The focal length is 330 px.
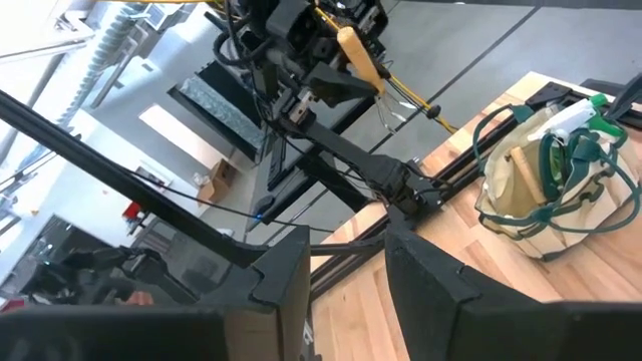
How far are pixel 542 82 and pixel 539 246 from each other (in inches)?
17.51

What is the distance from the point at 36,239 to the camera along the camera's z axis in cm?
423.2

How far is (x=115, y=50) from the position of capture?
15.004 feet

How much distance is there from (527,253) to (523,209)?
0.238ft

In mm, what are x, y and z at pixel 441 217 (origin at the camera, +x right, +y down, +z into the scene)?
(266, 74, 694)

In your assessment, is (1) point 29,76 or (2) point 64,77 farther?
(2) point 64,77

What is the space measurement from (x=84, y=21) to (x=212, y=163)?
2583mm

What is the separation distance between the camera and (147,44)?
4.906m

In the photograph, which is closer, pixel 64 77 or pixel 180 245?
pixel 180 245

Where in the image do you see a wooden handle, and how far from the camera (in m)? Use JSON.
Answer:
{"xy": [522, 162], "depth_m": 0.494}

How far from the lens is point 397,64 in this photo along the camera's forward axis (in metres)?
3.763

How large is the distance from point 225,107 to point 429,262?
555.8 centimetres

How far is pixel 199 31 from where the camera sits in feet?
16.827

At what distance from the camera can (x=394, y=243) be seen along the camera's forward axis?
9.6 centimetres

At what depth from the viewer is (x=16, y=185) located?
13.286 feet

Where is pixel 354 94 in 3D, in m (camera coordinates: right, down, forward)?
(0.042, -0.100, 0.370)

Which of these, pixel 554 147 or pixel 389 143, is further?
pixel 389 143

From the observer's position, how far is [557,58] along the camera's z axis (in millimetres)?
1933
